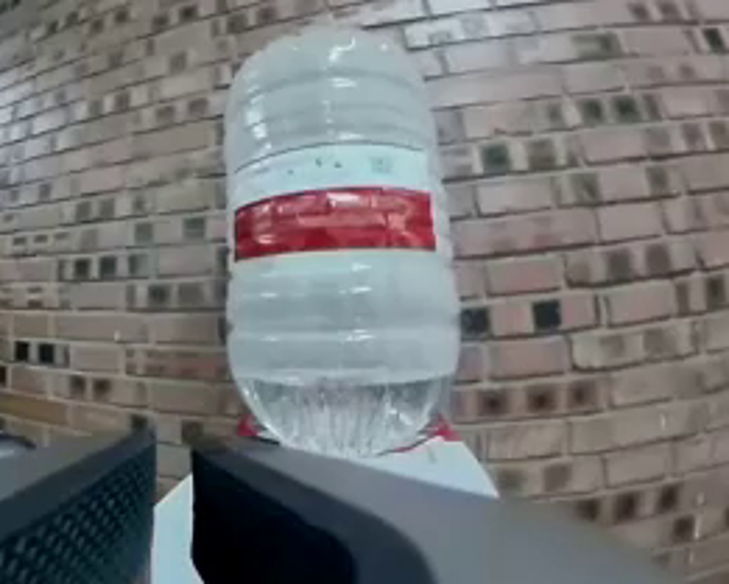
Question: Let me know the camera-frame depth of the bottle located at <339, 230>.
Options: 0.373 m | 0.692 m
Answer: 0.373 m

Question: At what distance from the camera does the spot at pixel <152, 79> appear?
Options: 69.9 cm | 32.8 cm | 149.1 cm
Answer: 69.9 cm

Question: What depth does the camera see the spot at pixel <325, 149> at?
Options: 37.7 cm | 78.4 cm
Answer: 37.7 cm

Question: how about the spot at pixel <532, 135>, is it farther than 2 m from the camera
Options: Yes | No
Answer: No

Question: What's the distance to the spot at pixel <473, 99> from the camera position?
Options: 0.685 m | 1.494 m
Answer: 0.685 m

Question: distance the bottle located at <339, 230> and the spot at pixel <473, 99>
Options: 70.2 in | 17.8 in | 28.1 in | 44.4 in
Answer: 17.8 in

